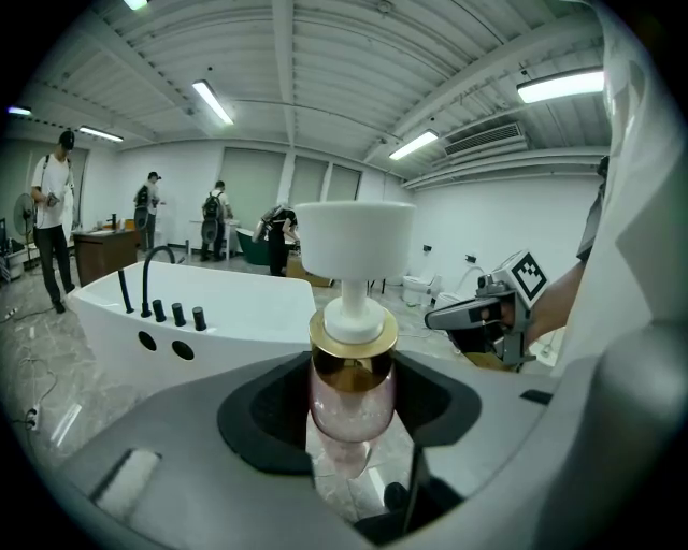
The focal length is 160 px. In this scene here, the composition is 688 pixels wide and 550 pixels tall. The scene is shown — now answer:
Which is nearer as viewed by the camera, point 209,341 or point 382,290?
point 209,341

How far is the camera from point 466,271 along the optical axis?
251.3 centimetres

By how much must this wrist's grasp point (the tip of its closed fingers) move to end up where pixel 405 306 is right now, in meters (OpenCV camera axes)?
(1.029, 0.509, 2.595)

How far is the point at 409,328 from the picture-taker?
2006 millimetres

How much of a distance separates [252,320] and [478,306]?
2.544 ft

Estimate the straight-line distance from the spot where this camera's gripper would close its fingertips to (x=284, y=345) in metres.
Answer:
0.577

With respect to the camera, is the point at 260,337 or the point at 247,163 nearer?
the point at 260,337

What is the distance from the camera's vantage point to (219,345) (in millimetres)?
508

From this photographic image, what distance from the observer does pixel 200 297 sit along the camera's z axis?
0.697 meters

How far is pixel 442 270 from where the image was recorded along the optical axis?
303.7 centimetres

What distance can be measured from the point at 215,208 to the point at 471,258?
4.721 metres

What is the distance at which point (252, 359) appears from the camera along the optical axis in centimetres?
56.2

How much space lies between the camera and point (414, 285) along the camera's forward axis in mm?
2795

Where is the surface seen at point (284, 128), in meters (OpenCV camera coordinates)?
(-1.345, -3.190, 2.699)

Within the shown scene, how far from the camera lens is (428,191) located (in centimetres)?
359.5

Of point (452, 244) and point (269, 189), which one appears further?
point (269, 189)

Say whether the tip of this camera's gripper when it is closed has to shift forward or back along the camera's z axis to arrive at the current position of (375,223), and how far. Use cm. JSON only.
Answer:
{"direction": "back", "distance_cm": 5.9}

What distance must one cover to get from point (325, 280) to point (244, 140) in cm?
398.4

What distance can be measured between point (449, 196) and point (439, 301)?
237.7cm

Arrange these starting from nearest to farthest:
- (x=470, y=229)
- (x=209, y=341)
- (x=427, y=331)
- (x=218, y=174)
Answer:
(x=209, y=341), (x=427, y=331), (x=470, y=229), (x=218, y=174)

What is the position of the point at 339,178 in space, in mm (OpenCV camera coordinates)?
(-178, -2446, 3792)

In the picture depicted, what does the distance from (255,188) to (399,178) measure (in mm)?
3769

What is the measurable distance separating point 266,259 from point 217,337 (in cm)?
299.8

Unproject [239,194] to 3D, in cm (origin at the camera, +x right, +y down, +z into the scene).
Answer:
(-257.3, -191.9, 327.1)

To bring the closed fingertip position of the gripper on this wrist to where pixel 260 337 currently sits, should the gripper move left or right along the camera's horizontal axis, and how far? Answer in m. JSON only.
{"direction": "left", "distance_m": 0.339}

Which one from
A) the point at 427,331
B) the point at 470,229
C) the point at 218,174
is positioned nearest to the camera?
the point at 427,331

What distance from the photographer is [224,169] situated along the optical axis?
299.4 centimetres
